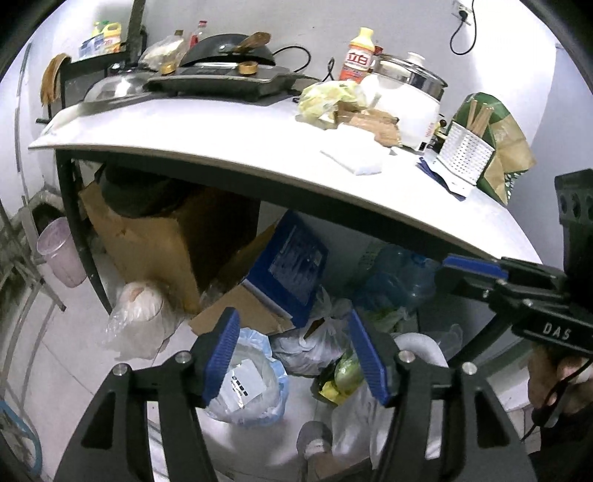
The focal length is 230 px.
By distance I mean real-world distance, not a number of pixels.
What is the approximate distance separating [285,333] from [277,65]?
35.72 inches

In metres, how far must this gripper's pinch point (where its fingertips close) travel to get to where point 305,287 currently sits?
0.421

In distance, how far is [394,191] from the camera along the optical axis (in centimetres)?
23.1

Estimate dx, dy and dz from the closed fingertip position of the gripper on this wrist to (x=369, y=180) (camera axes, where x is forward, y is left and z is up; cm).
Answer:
(10.1, -8.4, 11.5)

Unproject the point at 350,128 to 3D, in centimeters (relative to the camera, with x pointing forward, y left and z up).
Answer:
(28.9, -8.4, 18.2)

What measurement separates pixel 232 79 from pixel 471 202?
514 millimetres

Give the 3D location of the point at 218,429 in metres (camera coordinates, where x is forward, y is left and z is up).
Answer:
(0.534, 0.237, -0.561)

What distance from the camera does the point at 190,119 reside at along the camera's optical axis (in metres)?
0.281

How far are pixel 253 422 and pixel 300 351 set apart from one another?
23.0 centimetres

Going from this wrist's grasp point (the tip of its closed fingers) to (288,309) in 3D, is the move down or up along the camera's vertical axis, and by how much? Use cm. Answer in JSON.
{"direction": "down", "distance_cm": 8.8}

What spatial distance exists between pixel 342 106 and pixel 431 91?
205 mm

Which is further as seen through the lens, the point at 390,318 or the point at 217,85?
the point at 390,318

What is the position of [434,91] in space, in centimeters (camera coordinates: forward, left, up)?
(29.7, -28.0, 32.0)

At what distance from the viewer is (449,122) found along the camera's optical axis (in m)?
0.590

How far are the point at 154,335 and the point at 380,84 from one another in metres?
0.907

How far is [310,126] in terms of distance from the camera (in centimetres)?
34.0

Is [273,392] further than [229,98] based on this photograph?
Yes

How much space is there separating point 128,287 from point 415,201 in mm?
786

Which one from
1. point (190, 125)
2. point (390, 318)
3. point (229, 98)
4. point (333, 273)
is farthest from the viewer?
point (333, 273)

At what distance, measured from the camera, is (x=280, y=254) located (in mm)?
524

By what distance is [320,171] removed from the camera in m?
0.219

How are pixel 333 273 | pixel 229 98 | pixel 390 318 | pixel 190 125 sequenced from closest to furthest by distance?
pixel 190 125
pixel 229 98
pixel 390 318
pixel 333 273

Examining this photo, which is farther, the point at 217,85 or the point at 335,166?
the point at 217,85

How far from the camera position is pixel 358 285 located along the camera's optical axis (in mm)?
855

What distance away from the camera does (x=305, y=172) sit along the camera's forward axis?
21.0cm

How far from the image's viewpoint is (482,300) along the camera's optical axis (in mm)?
101

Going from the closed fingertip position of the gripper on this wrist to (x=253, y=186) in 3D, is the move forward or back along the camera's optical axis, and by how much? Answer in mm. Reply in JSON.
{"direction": "forward", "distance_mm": 90}
